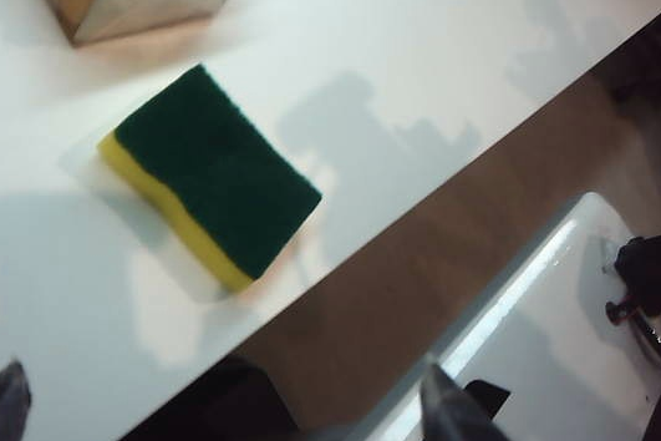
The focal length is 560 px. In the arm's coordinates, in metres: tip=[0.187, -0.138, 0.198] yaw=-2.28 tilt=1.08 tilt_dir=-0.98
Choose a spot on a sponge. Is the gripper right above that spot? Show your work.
Sponge: at (194, 156)
Where the gripper would land: (53, 434)
Offset right in the picture ≈ 0.037 m
Offset up in the picture ≈ 0.126 m
Picture right, in the arm's axes = (cos(yaw), sin(yaw)) = (cos(-2.28), sin(-2.28)) = (-0.651, -0.759)
Picture up, in the arm's axes = (-sin(yaw), cos(yaw)) = (0.759, -0.651)
Move = offset right × picture right + offset up × picture up = 0.037 × (-0.651, -0.759) + 0.126 × (0.759, -0.651) = (0.072, -0.110) m
New position = tip + move = (0.187, -0.138) + (0.072, -0.110) = (0.259, -0.248) m
Distance to move = √(0.072² + (-0.110)²) = 0.131 m
Lined up (within 0.02 m)? 0.131 ≥ 0.02, so no
